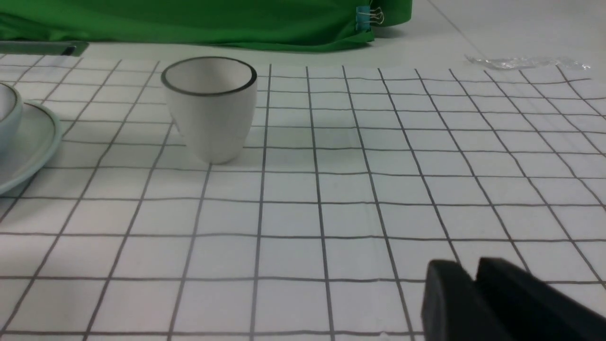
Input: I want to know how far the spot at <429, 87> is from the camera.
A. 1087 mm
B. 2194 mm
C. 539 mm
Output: C.
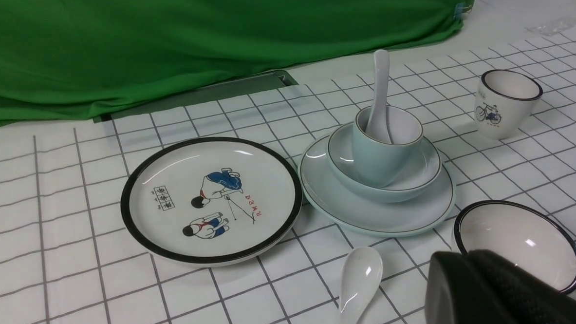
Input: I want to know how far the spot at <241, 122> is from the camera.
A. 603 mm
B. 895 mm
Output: A.
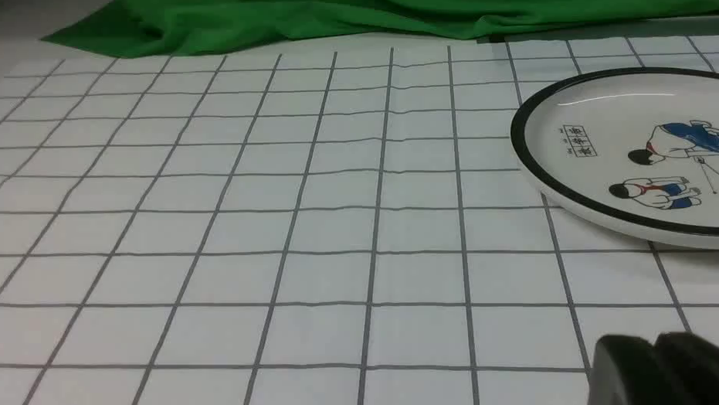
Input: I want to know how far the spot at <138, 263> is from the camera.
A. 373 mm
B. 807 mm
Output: A.
